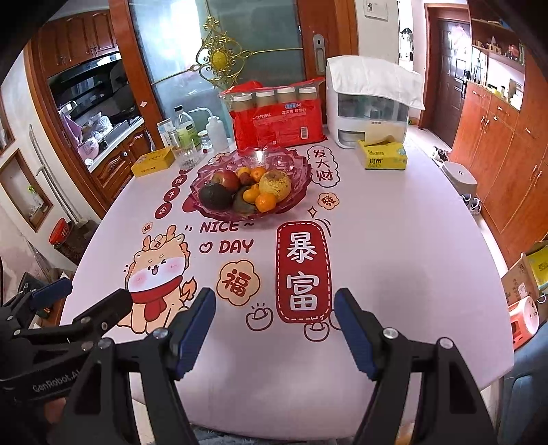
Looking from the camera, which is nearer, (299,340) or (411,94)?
(299,340)

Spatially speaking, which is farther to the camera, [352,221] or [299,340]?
[352,221]

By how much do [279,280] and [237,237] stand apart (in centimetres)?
13.2

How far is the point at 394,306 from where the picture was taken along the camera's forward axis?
0.950 ft

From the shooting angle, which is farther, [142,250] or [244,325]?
[142,250]

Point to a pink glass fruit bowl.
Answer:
[298, 185]

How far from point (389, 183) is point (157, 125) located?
863 mm

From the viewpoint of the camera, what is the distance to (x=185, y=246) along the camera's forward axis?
426mm

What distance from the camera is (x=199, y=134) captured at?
2.240 feet

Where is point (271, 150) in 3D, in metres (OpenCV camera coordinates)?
(-0.009, -0.219, 0.510)

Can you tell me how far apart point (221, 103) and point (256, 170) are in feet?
1.398

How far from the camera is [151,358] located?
2.26 inches

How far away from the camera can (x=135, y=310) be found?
33.7 cm

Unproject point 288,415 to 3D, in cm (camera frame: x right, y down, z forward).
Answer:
(2.0, 25.1, 21.2)

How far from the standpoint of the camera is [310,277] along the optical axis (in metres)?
0.348

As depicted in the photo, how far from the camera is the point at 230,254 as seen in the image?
399mm

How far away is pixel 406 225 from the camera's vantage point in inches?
15.21

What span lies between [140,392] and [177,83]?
0.944 meters
